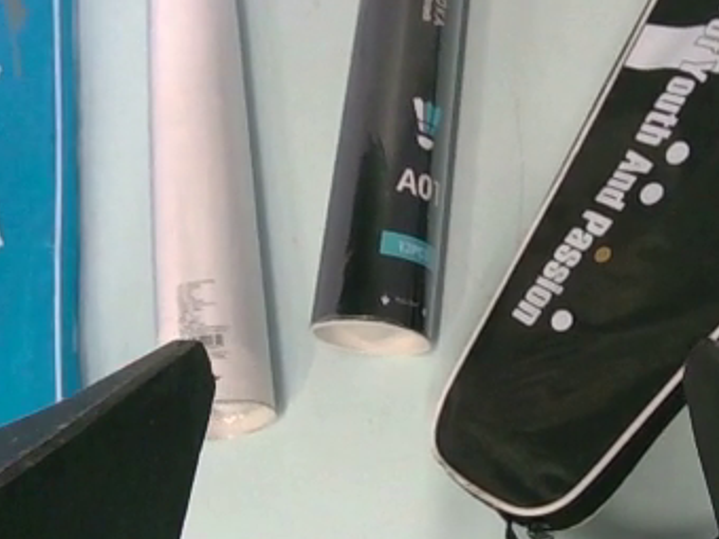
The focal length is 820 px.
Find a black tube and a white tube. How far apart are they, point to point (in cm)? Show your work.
Black tube: at (400, 70), depth ≈ 48.4 cm
White tube: at (204, 159), depth ≈ 53.7 cm
Difference across the image ≈ 13.9 cm
Depth difference = 53.7 - 48.4 = 5.3 cm
Straight-line distance = √(difference across the image² + depth difference²) = √(13.9² + 5.3²) = 14.9 cm
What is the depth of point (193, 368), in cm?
14.1
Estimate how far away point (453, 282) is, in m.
0.481
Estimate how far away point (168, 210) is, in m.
0.526
